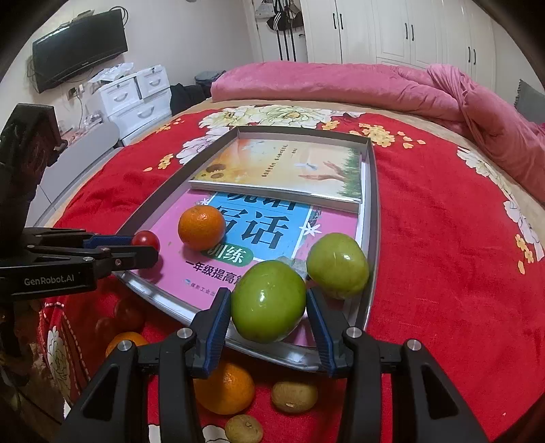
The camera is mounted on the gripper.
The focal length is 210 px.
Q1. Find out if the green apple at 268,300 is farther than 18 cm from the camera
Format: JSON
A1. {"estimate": false}

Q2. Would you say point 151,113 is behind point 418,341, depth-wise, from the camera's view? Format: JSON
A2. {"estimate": true}

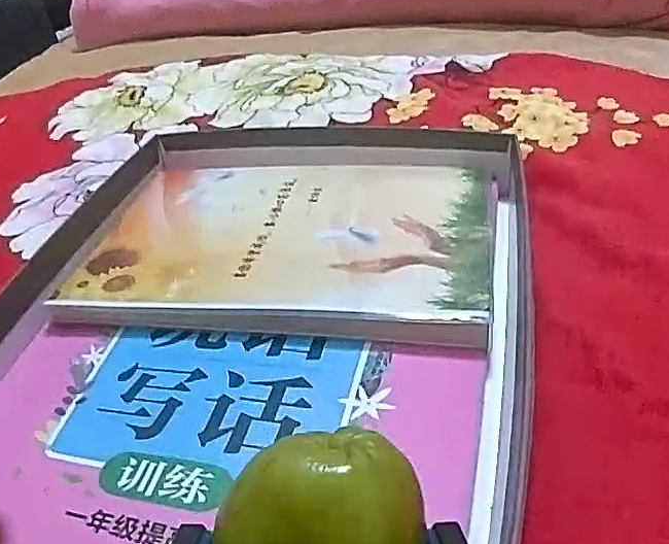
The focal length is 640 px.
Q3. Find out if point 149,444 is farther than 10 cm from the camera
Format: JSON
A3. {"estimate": true}

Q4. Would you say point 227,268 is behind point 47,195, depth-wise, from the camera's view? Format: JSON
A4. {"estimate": false}

